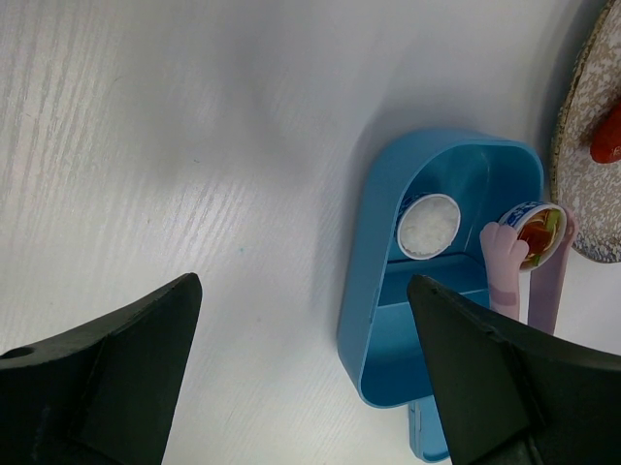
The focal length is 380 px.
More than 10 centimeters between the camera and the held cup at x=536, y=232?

yep

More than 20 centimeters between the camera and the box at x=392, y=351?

yep

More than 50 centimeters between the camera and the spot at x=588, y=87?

nope

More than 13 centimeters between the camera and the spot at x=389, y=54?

yep

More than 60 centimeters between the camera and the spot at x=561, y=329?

nope

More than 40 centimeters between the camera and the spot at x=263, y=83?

nope

